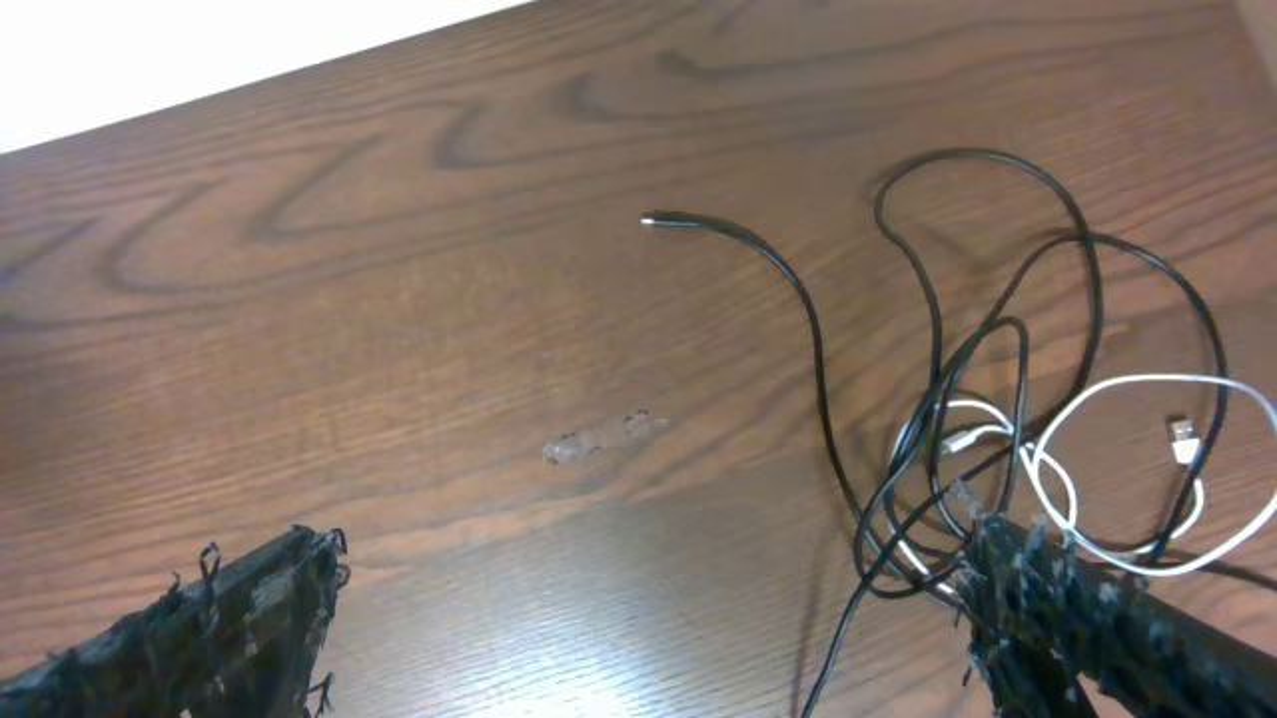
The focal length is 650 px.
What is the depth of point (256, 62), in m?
0.44
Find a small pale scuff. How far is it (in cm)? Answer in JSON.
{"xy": [627, 429], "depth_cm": 41.8}
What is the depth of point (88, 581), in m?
0.41
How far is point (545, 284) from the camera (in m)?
0.43
